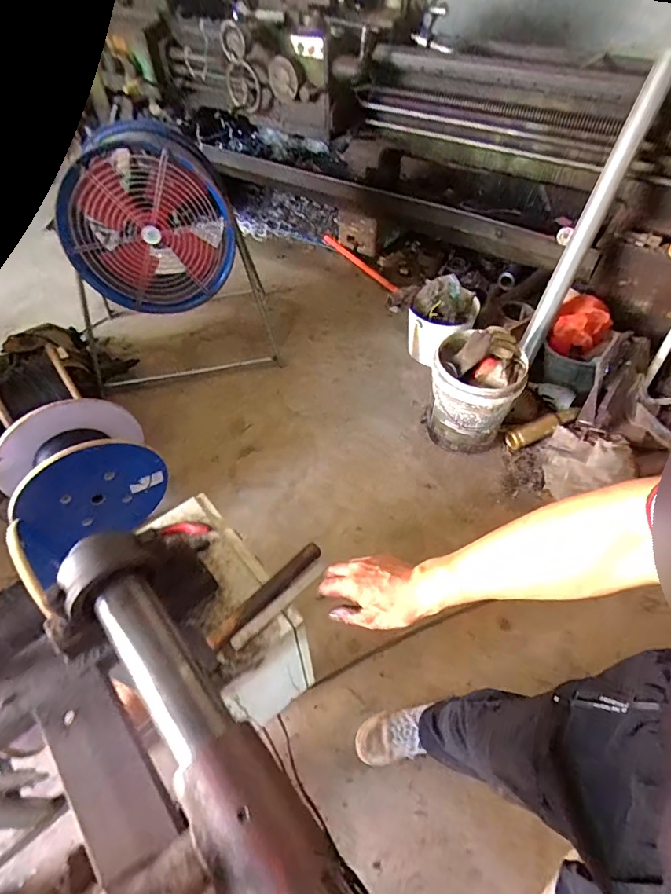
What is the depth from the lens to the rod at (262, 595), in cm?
68.7
